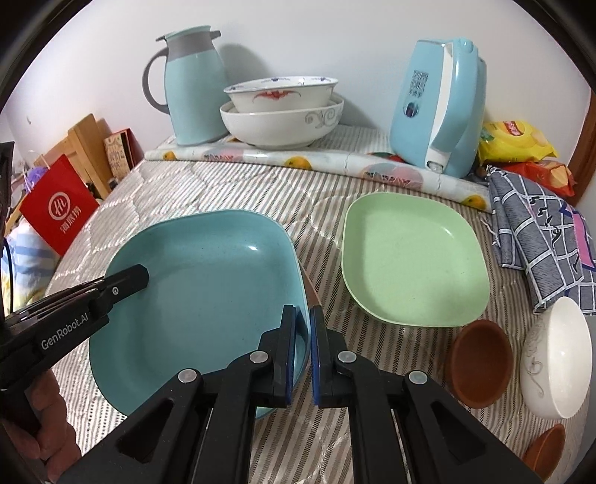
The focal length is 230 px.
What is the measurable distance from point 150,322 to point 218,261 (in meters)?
0.076

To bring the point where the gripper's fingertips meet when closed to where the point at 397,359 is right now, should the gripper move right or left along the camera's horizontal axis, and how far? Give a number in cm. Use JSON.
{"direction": "right", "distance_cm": 7.3}

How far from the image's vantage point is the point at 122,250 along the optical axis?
13.3 cm

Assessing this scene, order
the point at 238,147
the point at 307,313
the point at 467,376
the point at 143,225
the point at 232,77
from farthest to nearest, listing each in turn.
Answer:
the point at 232,77, the point at 238,147, the point at 143,225, the point at 467,376, the point at 307,313

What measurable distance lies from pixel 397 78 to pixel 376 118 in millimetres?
97

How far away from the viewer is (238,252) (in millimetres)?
183

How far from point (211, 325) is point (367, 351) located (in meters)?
0.121

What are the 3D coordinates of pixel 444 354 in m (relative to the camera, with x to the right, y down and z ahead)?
(0.119, 0.085, 0.153)

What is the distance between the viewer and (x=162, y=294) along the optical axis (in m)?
0.157

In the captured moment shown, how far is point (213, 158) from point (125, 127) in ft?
1.871

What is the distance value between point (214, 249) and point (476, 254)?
0.806 ft

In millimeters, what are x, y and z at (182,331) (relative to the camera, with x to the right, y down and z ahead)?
(-90, 57, 146)

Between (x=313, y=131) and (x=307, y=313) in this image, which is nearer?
(x=307, y=313)

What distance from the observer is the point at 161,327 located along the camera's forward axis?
142 millimetres

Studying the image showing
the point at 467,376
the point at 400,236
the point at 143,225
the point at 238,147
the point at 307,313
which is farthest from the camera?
the point at 238,147

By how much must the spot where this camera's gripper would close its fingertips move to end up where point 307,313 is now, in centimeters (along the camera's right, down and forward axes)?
(0.1, -0.8, -2.3)

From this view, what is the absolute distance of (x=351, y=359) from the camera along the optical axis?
0.238 feet

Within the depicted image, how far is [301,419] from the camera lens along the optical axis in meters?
0.134

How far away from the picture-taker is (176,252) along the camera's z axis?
0.171 metres

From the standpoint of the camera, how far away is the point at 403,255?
8.39 inches

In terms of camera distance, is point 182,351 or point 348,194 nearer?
point 182,351

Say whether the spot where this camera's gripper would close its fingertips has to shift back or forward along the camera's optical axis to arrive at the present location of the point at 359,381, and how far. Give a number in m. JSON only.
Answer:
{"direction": "back", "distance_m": 0.067}

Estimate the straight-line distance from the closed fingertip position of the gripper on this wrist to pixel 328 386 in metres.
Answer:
0.065

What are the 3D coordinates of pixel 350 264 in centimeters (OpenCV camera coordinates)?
(4.3, 0.9, 20.7)

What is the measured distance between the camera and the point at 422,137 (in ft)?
0.816

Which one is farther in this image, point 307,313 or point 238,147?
point 238,147

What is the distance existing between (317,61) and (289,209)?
31.3 cm
